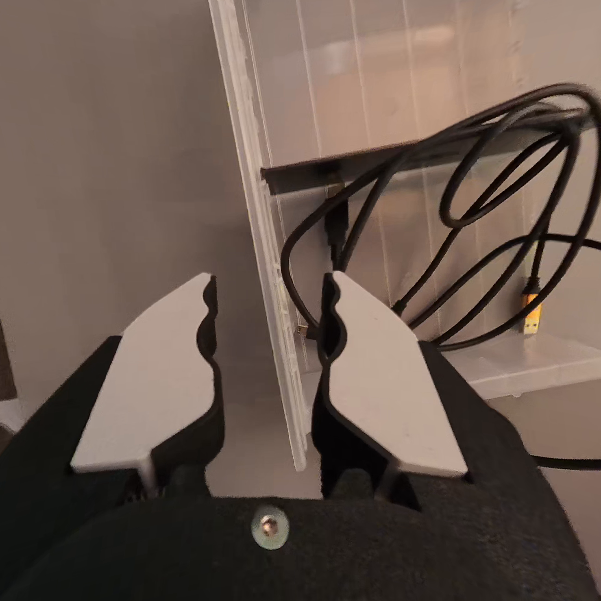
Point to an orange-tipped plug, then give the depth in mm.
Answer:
(534, 316), 256 mm

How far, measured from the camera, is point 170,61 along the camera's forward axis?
0.207 meters

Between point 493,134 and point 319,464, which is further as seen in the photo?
point 319,464

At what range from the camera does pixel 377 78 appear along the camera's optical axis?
0.224 metres

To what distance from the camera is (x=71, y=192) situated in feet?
0.692

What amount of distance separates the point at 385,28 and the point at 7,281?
311 mm

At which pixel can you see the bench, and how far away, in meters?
(87, 118), 0.205 meters

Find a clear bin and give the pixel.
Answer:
(255, 203)

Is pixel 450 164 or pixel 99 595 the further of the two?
pixel 450 164

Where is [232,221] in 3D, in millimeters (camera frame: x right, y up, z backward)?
(-48, 56, -226)

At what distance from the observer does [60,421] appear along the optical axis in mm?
65

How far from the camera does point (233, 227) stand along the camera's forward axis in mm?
226

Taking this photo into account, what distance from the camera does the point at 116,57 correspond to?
0.202 m

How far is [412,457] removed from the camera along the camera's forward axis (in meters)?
0.066

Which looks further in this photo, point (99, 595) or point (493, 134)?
point (493, 134)

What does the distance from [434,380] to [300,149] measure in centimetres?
19.0

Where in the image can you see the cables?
(517,169)

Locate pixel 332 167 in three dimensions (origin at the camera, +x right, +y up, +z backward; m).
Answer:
(0.016, 0.068, -0.168)

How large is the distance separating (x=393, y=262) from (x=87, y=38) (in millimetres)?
252

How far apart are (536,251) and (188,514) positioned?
27.9 cm

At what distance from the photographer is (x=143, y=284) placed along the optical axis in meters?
0.226
